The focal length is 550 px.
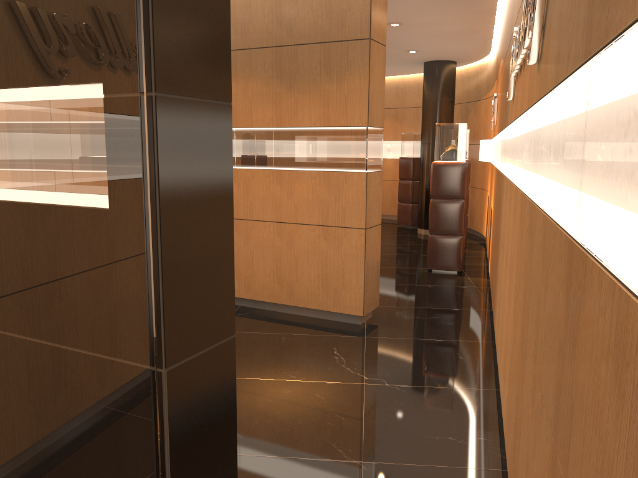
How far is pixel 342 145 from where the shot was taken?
16.5 feet

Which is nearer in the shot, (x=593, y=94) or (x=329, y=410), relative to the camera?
(x=593, y=94)

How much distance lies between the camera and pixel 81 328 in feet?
4.74

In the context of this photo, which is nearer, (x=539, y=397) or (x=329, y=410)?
(x=539, y=397)

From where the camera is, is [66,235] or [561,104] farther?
[561,104]

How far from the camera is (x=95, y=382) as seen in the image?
1.51 m

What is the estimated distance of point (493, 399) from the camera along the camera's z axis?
3.72m

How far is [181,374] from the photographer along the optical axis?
1875mm

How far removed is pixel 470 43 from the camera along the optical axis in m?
8.66

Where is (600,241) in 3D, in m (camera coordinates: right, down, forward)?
(0.52, 0.00, 1.03)

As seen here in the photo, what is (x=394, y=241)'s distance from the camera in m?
10.0

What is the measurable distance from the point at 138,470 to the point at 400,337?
11.3 ft

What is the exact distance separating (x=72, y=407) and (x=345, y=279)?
153 inches

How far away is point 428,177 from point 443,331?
6.06m

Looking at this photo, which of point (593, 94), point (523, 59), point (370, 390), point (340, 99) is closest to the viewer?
point (593, 94)

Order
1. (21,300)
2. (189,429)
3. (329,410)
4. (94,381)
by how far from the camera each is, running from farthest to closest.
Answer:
(329,410)
(189,429)
(94,381)
(21,300)

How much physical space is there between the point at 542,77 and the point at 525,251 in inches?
29.0

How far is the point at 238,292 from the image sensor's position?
5787 mm

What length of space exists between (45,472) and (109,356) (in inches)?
13.0

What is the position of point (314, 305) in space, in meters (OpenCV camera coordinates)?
(-0.05, 0.65, 5.40)

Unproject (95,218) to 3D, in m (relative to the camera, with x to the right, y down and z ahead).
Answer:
(-0.60, -0.05, 1.47)

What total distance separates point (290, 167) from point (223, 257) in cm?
336

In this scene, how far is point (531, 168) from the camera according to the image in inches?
93.8
